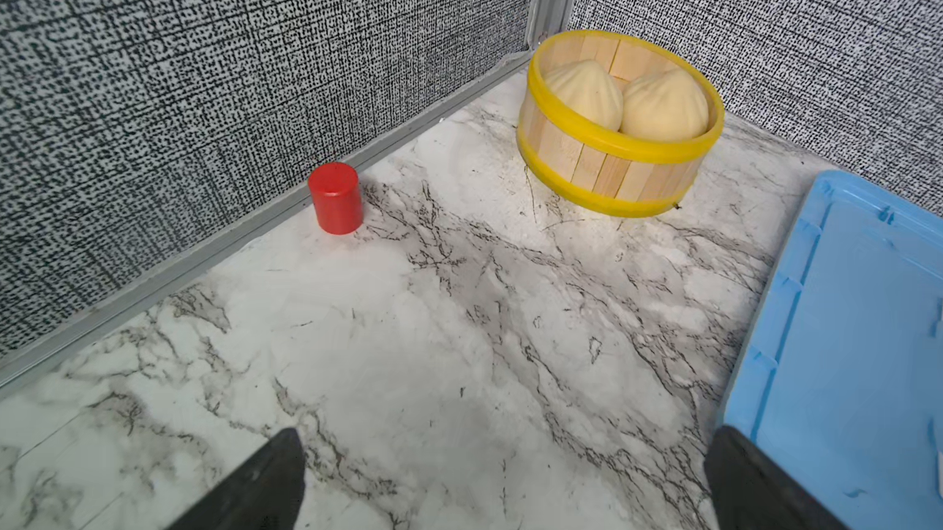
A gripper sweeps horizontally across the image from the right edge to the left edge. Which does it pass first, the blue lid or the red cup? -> The blue lid.
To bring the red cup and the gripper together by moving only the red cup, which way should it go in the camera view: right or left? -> Right.
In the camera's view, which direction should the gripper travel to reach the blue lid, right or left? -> Right.
